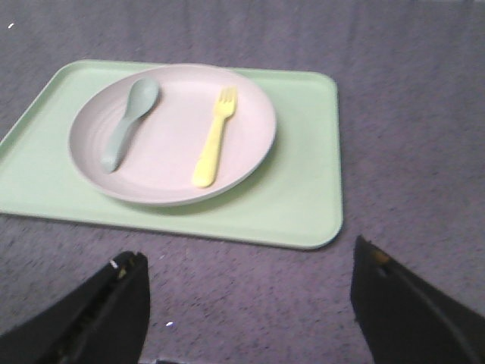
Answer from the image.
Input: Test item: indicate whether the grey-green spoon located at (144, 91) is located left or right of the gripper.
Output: left
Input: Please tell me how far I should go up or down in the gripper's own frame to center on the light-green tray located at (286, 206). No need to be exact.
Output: down by 9 cm
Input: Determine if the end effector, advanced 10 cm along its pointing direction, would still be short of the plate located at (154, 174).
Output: yes
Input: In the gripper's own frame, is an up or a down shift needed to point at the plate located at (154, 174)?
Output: down
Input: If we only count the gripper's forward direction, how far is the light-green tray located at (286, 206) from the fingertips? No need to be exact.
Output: roughly 23 cm
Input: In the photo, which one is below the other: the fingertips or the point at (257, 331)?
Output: the point at (257, 331)
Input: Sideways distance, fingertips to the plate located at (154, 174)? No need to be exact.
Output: left by 10 cm
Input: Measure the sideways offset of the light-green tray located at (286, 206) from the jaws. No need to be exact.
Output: right by 4 cm
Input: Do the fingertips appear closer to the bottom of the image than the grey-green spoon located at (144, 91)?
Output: yes
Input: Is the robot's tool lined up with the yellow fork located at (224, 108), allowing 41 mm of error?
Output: yes
